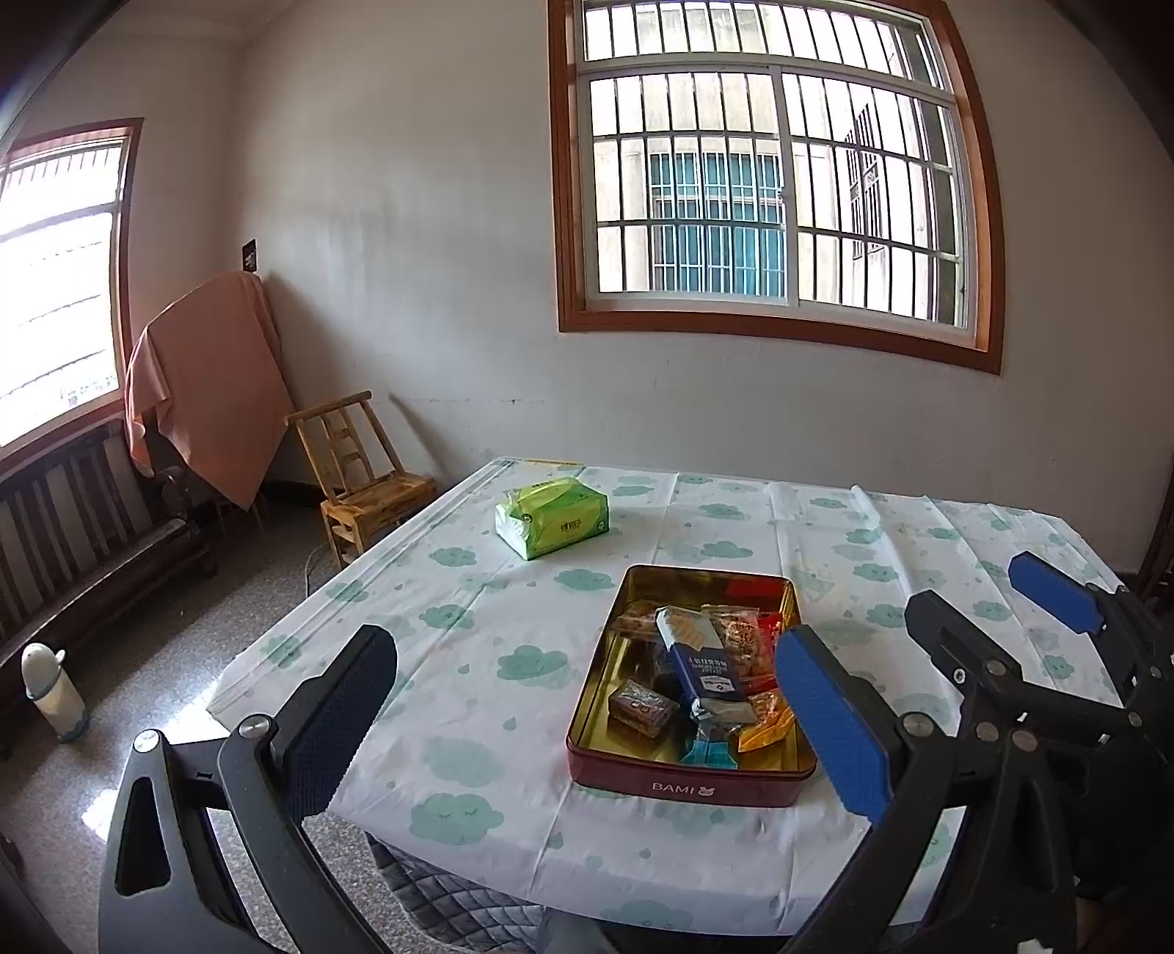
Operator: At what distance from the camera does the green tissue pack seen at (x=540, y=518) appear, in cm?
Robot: 58.4 centimetres
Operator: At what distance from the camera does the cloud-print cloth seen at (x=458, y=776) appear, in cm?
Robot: 29.0 centimetres
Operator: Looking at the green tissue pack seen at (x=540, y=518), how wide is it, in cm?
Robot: 9.3 centimetres
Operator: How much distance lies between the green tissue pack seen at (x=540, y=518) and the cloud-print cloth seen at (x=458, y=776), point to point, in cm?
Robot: 35.1 centimetres
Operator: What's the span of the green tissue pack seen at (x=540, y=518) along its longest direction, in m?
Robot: 0.157 metres
